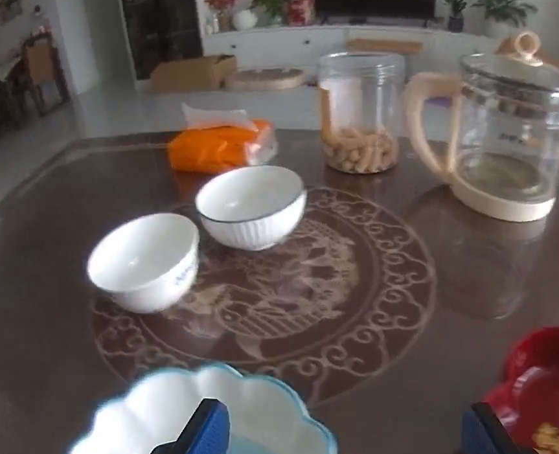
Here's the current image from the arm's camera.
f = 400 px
The actual distance between the surface at [416, 192] and the surface at [252, 397] is close to 34.7 centimeters.
Comparing the surface at [449, 26] with the surface at [252, 397], the object at greater depth is the surface at [449, 26].
From where the picture was taken, the surface at [394, 350] is about 29.8 centimeters away.
The surface at [416, 192] sits 48.3 centimeters from the camera.
In this image, the depth of the surface at [337, 351] is roughly 30.5 centimeters.
